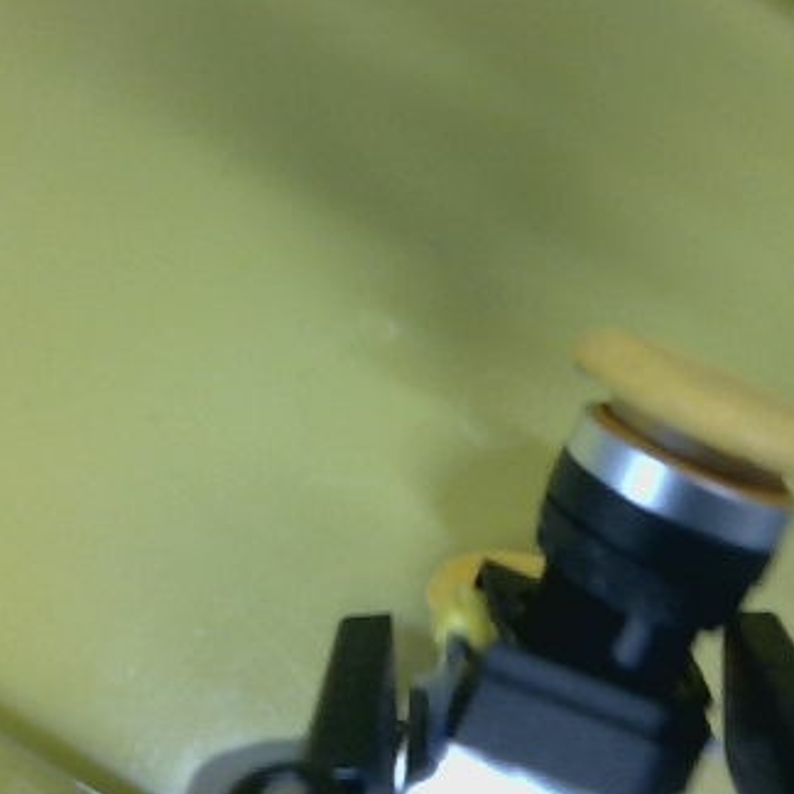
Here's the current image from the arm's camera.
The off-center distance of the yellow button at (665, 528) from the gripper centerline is 1.1 cm right.
